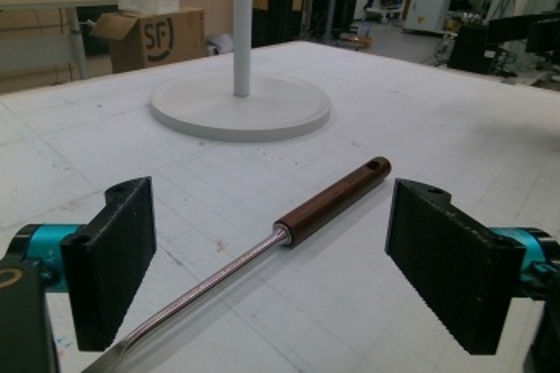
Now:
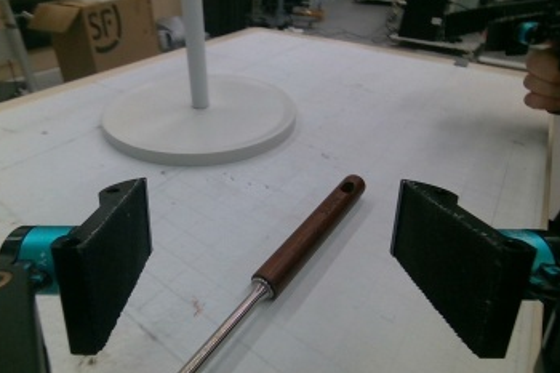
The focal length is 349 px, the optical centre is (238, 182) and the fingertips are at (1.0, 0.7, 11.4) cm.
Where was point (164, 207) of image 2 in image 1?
[199, 169]
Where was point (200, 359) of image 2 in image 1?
[218, 278]
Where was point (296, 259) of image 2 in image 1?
[317, 215]
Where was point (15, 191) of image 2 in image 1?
[70, 146]
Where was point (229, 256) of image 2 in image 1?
[254, 212]
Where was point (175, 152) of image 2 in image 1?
[214, 127]
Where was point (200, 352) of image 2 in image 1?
[219, 273]
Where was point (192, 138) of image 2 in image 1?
[231, 118]
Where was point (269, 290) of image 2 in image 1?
[288, 236]
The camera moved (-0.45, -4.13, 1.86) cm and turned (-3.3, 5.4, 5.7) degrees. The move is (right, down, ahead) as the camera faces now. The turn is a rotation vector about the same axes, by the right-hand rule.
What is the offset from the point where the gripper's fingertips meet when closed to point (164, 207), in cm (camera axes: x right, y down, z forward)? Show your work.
Match in image 1: (199, 169)
Lens distortion: small
Corrected for the turn = (199, 169) rotated by (3.3, -5.4, -5.7) degrees = (163, 154)
Parallax in y = 154 - 207 = -53 px
Pixels from centre = 154 - 182 = -28 px
Depth = (focal length · move down - pixels from centre · move ahead) / parallax = (349 · (-4.13) - (-28) · 1.86) / (-53) = (-1441.37 - (-52.08)) / (-53) = -1389.29 / (-53) = 26.2 cm
Right of the camera = (x - centre x) · depth / focal length = (164 - 238) · 26.2 / 349 = -5.6 cm
Down from the camera = (y - centre y) · depth / focal length = (207 - 182) · 26.2 / 349 = 1.9 cm
Offset = (right, down, depth) - fingertips = (-5.6, 1.9, 26.2) - (1.0, 0.7, 11.4) = (-6.6, 1.2, 14.8) cm
Is that point where the fingertips would close? no
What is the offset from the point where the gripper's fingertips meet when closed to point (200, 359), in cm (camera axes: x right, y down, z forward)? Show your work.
Match in image 1: (218, 278)
Lens distortion: small
Corrected for the turn = (218, 278) rotated by (3.3, -5.4, -5.7) degrees = (194, 261)
Parallax in y = 261 - 359 = -98 px
Pixels from centre = 261 - 182 = 79 px
Depth = (focal length · move down - pixels from centre · move ahead) / parallax = (349 · (-4.13) - 79 · 1.86) / (-98) = (-1441.37 - 146.94) / (-98) = -1588.31 / (-98) = 16.2 cm
Right of the camera = (x - centre x) · depth / focal length = (200 - 238) · 16.2 / 349 = -1.8 cm
Down from the camera = (y - centre y) · depth / focal length = (359 - 182) · 16.2 / 349 = 8.2 cm
Offset = (right, down, depth) - fingertips = (-1.8, 8.2, 16.2) - (1.0, 0.7, 11.4) = (-2.8, 7.5, 4.8) cm
Is that point where the fingertips would close? no
